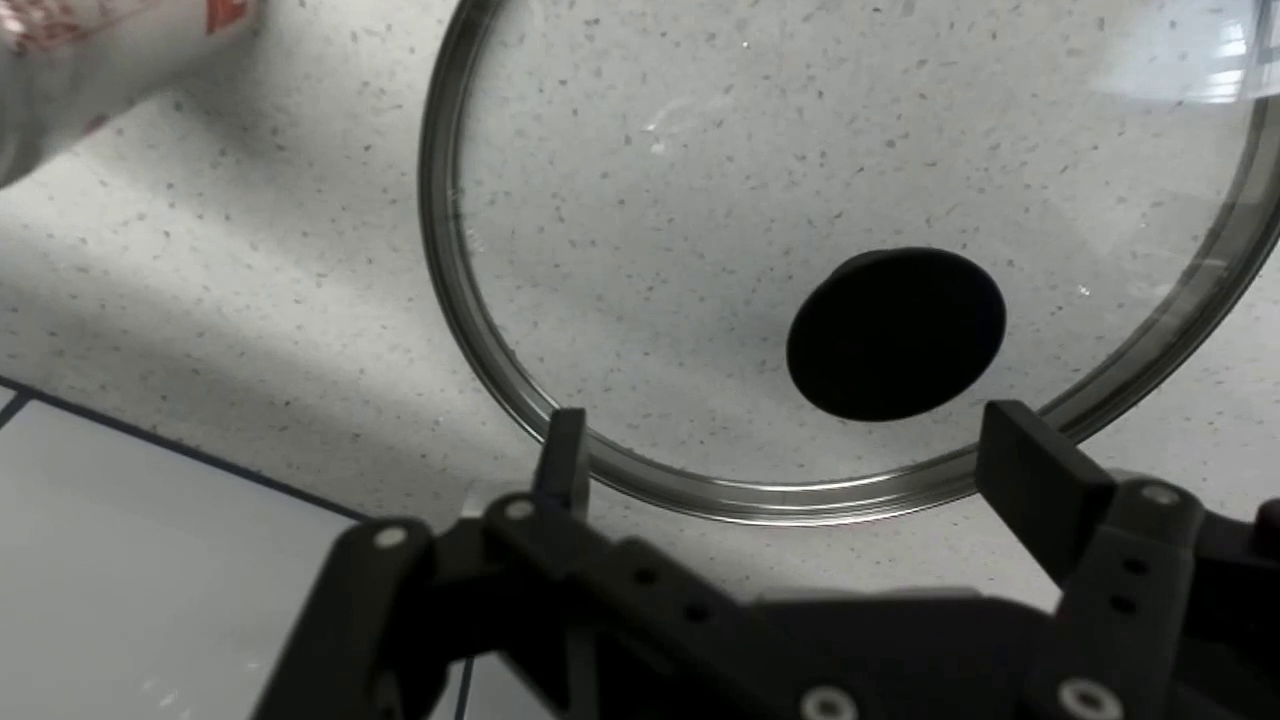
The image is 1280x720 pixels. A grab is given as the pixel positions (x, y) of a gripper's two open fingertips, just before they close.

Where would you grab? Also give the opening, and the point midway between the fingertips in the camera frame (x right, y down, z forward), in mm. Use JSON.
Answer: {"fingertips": [[746, 339], [1002, 224]], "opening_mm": 81, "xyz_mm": [66, -20, 220]}

